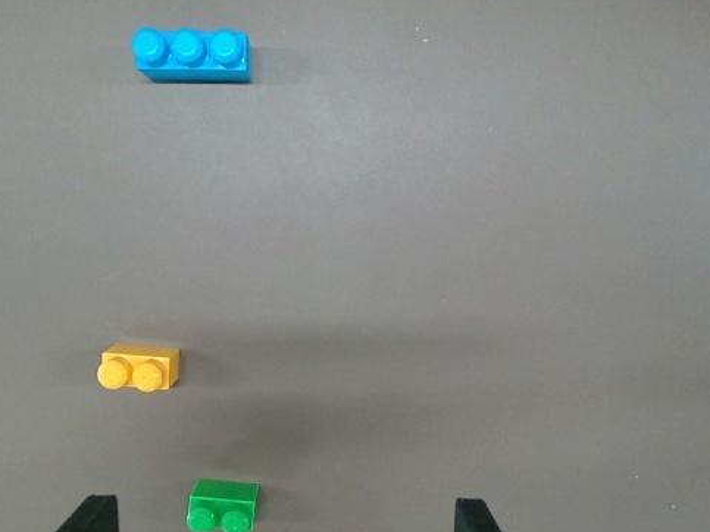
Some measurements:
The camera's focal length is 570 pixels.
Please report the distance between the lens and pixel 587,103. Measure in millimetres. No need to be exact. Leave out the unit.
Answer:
552
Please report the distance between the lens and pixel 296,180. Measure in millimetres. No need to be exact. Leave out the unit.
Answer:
539
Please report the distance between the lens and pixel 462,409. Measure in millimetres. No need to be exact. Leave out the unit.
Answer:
570
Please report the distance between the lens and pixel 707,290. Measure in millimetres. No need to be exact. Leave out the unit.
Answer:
575
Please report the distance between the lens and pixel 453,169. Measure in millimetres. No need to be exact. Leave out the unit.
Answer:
548
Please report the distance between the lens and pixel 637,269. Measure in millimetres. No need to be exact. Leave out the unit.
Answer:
569
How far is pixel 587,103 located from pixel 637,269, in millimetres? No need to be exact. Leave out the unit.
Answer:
167
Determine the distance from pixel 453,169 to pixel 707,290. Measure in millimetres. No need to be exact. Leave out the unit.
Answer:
281
